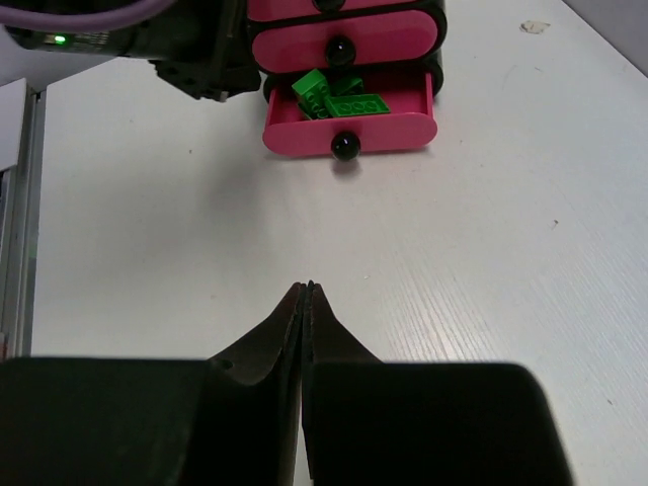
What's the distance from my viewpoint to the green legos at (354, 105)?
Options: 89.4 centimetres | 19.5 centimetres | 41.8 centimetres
41.8 centimetres
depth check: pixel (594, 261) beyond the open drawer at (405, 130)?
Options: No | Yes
No
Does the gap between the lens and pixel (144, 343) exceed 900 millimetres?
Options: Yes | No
No
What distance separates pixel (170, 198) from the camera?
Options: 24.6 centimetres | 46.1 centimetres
46.1 centimetres
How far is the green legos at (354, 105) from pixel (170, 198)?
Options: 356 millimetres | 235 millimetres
235 millimetres
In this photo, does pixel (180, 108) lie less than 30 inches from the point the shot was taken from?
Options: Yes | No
Yes
